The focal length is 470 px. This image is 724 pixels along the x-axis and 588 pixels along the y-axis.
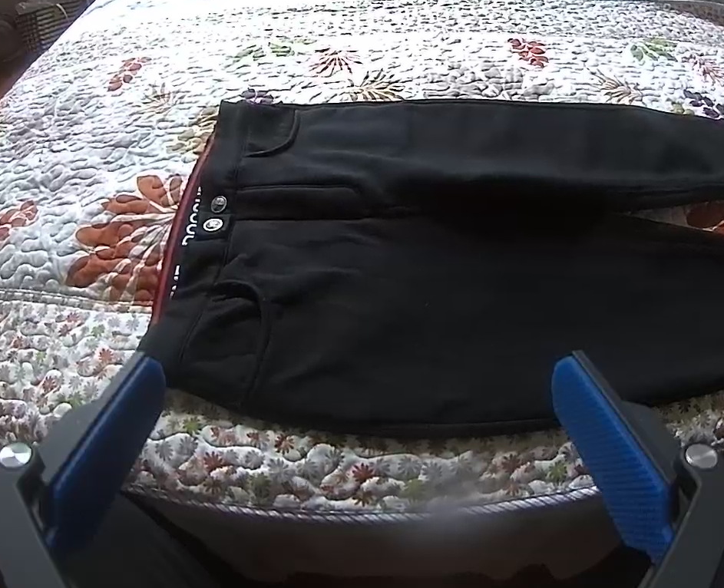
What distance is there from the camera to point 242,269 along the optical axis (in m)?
0.375

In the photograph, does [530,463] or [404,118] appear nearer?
[530,463]

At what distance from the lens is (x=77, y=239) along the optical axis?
410 millimetres

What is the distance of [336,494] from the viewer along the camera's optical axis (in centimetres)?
29.7

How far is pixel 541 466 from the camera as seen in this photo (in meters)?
0.297

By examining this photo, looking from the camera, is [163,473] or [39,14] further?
[39,14]

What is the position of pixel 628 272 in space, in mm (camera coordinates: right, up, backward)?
(231, 12, -363)

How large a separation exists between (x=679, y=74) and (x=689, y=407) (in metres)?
0.538

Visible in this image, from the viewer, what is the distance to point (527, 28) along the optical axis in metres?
0.642

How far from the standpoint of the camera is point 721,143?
444 mm

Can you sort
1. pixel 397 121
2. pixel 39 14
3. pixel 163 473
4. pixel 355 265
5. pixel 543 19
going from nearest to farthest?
pixel 163 473 → pixel 355 265 → pixel 397 121 → pixel 543 19 → pixel 39 14

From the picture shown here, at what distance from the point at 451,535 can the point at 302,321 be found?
0.192 meters

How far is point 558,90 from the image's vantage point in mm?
523

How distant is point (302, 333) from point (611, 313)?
245mm

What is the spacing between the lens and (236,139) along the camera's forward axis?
471 mm

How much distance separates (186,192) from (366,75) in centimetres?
28.8

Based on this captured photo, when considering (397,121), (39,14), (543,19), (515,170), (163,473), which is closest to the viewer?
(163,473)

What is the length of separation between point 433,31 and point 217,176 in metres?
0.441

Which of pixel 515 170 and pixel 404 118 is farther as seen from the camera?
pixel 404 118

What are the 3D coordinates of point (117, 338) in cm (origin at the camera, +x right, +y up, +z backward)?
(-20.4, -4.2, -35.7)

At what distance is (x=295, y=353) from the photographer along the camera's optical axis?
0.330 meters

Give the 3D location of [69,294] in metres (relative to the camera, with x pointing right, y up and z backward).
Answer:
(-0.273, -0.009, -0.382)

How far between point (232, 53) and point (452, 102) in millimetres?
351
